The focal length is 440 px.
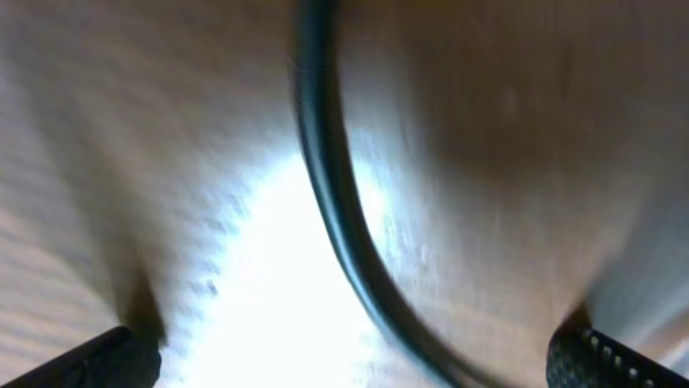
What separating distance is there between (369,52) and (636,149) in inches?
1.74

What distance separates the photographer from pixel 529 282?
0.084 meters

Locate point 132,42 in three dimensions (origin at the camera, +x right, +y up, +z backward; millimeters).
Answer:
(-29, 21, -61)

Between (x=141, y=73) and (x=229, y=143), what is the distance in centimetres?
1.6

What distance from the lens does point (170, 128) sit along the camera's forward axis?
6.8 centimetres

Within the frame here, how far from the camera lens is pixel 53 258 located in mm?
85

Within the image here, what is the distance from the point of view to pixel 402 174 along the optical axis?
0.071m

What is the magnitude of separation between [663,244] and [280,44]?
0.244 feet

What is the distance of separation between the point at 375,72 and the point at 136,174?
0.140 ft

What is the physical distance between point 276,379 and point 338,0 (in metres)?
0.084

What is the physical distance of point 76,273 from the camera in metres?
0.087

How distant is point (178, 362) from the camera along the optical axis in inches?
3.99

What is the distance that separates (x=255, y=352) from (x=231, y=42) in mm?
67

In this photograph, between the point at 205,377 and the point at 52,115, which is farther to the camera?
the point at 205,377

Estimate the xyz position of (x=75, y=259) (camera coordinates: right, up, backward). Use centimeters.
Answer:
(-5.1, -1.3, -8.5)

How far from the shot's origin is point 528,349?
9.5cm

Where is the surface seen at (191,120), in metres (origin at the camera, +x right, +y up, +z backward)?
(-0.023, 0.011, -0.067)

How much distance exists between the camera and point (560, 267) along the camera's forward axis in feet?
0.266

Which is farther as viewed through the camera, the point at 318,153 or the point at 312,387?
the point at 312,387

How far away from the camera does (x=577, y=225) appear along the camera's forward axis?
7.6 cm

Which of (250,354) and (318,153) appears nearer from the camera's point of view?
(318,153)
